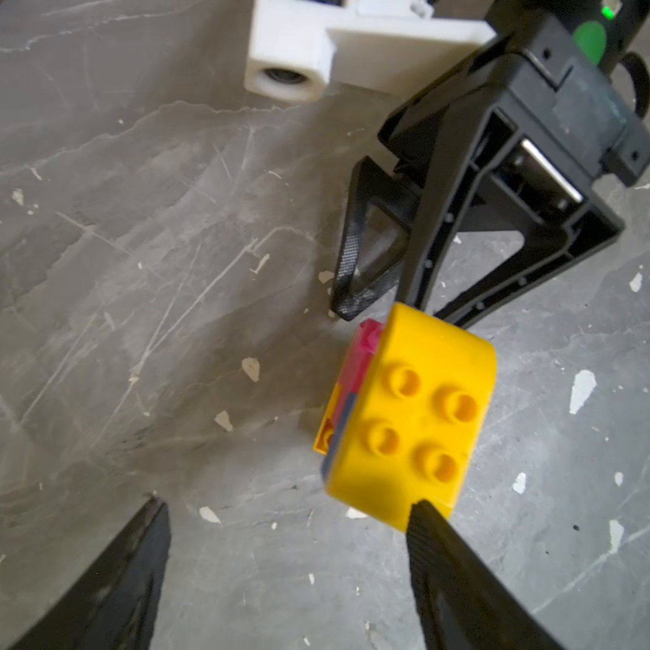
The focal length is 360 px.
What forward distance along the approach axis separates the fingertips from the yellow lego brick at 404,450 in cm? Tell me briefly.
Roughly 1.5 cm.

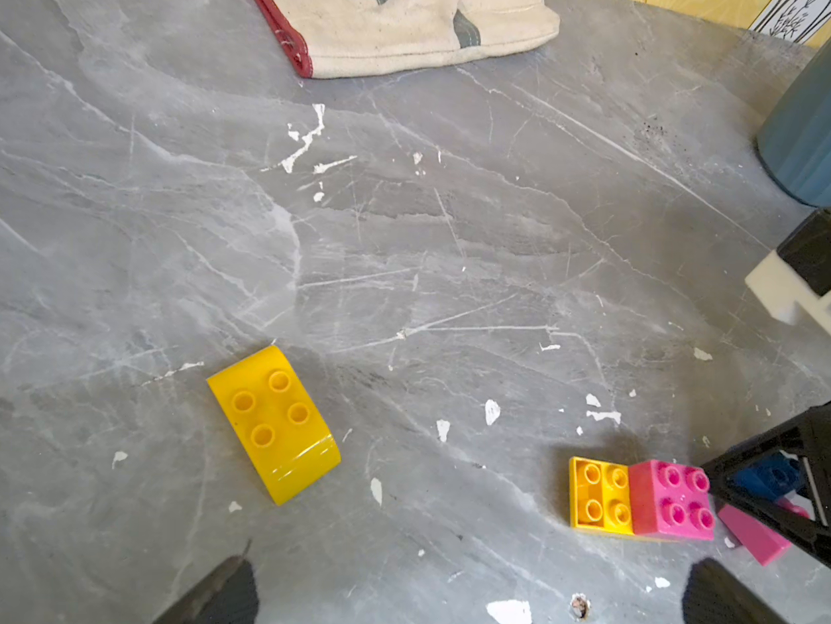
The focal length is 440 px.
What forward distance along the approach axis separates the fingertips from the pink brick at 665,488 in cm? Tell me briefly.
Roughly 9.5 cm.

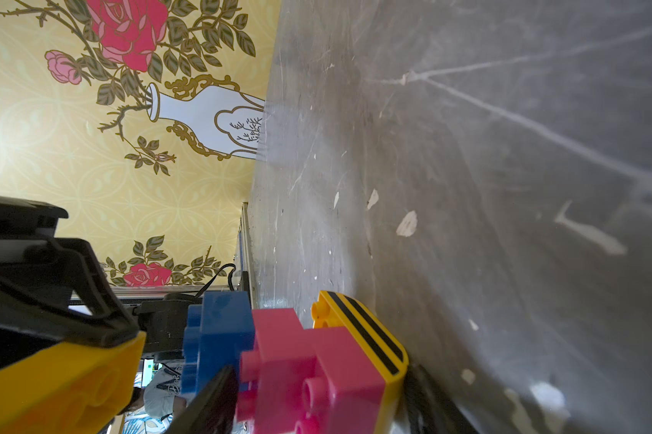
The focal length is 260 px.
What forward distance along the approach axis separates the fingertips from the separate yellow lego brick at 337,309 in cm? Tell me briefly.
Roughly 1.8 cm.

